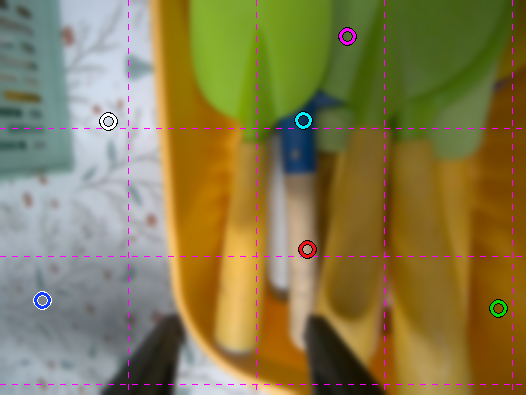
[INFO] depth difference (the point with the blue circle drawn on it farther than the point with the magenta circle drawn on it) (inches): 7.0
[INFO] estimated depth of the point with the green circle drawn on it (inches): 4.7
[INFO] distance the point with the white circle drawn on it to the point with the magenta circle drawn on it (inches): 7.9
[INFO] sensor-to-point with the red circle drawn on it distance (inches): 5.0
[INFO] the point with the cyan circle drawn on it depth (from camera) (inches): 4.7
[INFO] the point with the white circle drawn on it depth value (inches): 8.1
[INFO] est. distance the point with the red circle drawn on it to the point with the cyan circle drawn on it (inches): 2.4
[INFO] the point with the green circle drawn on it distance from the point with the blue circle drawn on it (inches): 16.8
